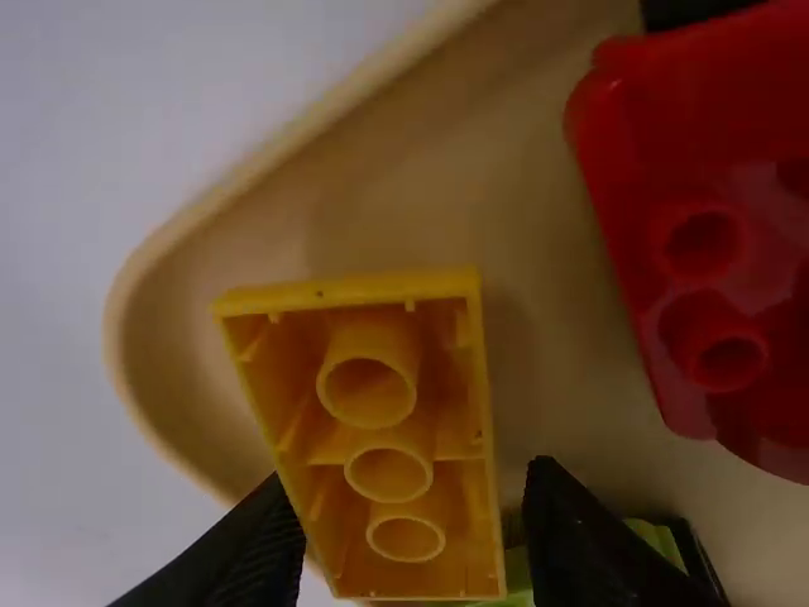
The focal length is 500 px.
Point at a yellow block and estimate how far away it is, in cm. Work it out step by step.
Position in the image: (417, 443)
Edges: (271, 450), (491, 431)
Apparent span = sqrt((491 - 271)^2 + (450 - 431)^2) = 221 px
Real span ≈ 3.0 cm
Depth = focal length * real span / apparent span = 500 * 3.0 / 221 = 6.8 cm
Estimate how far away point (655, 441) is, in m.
0.091
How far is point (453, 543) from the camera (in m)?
0.086
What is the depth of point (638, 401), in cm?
8.6
